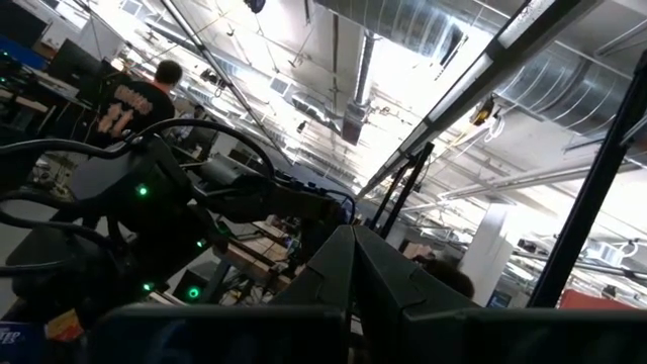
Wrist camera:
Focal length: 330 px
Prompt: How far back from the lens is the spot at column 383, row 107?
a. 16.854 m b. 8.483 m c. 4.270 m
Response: c.

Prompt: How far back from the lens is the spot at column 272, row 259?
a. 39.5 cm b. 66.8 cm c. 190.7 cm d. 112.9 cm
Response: c.

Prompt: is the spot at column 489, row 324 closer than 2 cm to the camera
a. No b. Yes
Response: a.

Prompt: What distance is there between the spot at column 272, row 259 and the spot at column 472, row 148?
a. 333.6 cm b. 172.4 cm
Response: a.

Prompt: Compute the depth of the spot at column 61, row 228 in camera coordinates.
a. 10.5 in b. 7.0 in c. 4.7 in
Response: a.

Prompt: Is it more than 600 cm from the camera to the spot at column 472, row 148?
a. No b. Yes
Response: a.

